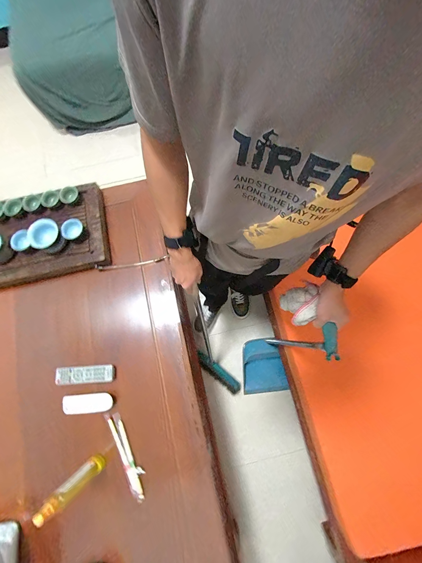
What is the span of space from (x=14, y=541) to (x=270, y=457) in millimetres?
973

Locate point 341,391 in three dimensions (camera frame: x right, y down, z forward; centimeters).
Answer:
(61.6, 51.8, 111.5)

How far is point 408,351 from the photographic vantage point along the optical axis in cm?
111.9

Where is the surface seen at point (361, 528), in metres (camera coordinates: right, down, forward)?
(0.449, 0.735, 0.702)

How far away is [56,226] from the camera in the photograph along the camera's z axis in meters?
0.763

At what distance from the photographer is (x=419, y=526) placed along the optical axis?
707 millimetres

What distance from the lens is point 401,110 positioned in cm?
17.0

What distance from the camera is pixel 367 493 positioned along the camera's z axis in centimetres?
80.1

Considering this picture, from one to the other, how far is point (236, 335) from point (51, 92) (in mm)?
1629

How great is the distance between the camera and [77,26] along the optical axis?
3.705 ft

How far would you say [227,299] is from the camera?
119.9 cm

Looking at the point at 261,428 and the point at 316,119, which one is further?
the point at 261,428

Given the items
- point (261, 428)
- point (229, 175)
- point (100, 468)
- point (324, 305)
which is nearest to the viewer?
point (229, 175)

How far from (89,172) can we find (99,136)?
0.919ft

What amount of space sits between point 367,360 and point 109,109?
2.118 m

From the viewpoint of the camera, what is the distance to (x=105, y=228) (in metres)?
0.798

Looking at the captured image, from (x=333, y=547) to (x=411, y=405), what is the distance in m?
0.609

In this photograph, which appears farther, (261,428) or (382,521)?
(261,428)

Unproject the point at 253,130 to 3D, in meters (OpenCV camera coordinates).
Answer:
(0.038, -0.133, 0.207)

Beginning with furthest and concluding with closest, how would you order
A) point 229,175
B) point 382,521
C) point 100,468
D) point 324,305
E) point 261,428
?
point 261,428
point 382,521
point 100,468
point 324,305
point 229,175

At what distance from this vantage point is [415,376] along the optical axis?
3.488 ft

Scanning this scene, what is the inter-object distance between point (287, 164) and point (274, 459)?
1.338 m
